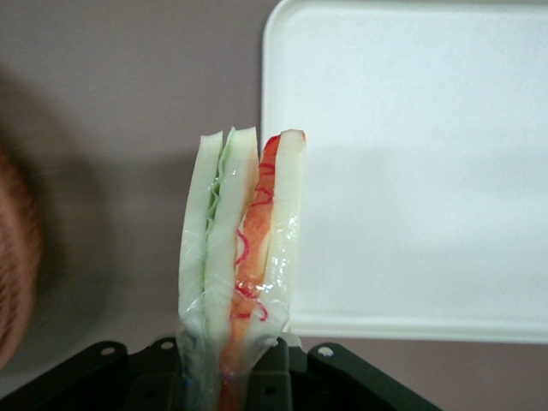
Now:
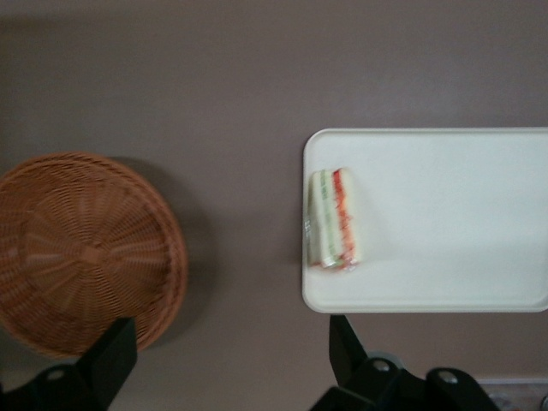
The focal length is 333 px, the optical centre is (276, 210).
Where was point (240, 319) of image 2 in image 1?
[158, 333]
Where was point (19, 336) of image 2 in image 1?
out of view
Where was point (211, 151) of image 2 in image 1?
[84, 36]
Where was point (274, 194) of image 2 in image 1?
[208, 124]
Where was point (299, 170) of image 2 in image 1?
[253, 78]
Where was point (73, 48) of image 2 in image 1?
out of view
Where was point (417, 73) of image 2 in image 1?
out of view
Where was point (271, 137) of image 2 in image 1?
[200, 8]
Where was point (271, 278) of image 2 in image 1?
hidden
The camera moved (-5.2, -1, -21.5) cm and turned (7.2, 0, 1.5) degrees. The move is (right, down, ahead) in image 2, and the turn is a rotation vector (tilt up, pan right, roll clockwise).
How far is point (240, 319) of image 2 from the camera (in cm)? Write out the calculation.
In image 1: (158, 333)
Lens distortion: small
Corrected for the turn = (158, 333) rotated by (-7.2, 0, -1.5) degrees = (155, 386)
Disparity in x = 155 − 240 = -85 px
Pixels from centre = 155 − 276 = -121 px
Depth = (focal length × move right − pixels from centre × move ahead) ÷ disparity = (333 × (-5.2) − (-121) × (-21.5)) ÷ (-85) = (-1731.6 − 2601.5) ÷ (-85) = -4333.1 ÷ (-85) = 51.0 cm
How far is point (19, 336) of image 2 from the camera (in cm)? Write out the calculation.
In image 1: out of view, so can't triangulate
Depth ≈ 45.7 cm
